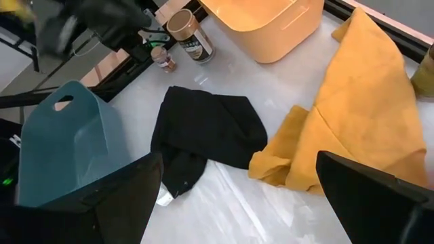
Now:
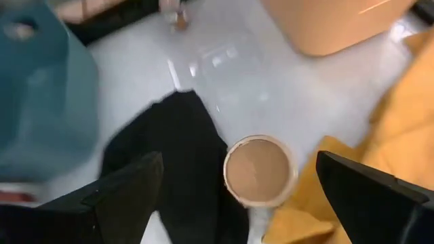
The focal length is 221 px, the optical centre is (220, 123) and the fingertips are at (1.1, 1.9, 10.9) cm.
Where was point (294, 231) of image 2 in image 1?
[265, 165]
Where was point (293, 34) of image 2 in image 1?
[250, 53]
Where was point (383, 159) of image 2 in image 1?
[318, 115]
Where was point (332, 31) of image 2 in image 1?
[272, 45]
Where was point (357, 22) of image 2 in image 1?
[284, 34]
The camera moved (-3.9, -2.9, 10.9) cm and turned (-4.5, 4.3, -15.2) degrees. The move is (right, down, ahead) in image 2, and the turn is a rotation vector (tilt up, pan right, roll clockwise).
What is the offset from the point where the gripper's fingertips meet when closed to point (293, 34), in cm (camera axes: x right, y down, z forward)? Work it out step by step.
Same point in image 1: (250, 53)
Lens distortion: small
With the camera's turn undone = (250, 53) rotated by (4.5, -4.3, 15.2) degrees = (254, 43)
Parallax in x = 254 − 293 = -39 px
Pixels from centre = 254 − 220 = 34 px
Depth = (focal length × move right − pixels from centre × move ahead) ÷ parallax = (221 × (-3.9) − 34 × 10.9) ÷ (-39) = (-861.9 − 370.6) ÷ (-39) = -1232.5 ÷ (-39) = 31.6 cm
Right of the camera = (x − centre x) × depth ÷ focal length = (293 − 220) × 31.6 ÷ 221 = 10.4 cm
Down from the camera = (y − centre y) × depth ÷ focal length = (34 − 123) × 31.6 ÷ 221 = -12.7 cm
Offset = (right, down, depth) − fingertips = (10.4, -12.7, 31.6) − (1.1, 1.9, 10.9) = (9.3, -14.6, 20.7) cm
Between the fingers? no
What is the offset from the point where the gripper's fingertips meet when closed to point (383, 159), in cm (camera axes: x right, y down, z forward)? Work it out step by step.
Same point in image 1: (318, 115)
Lens distortion: small
With the camera's turn undone = (318, 115) rotated by (4.5, -4.3, 15.2) degrees = (300, 121)
Parallax in x = 300 − 383 = -83 px
Pixels from centre = 300 − 220 = 80 px
Depth = (focal length × move right − pixels from centre × move ahead) ÷ parallax = (221 × (-3.9) − 80 × 10.9) ÷ (-83) = (-861.9 − 872) ÷ (-83) = -1733.9 ÷ (-83) = 20.9 cm
Right of the camera ≈ 15.6 cm
Down from the camera ≈ 3.5 cm
Offset = (right, down, depth) − fingertips = (15.6, 3.5, 20.9) − (1.1, 1.9, 10.9) = (14.5, 1.6, 10.0) cm
Between the fingers? no
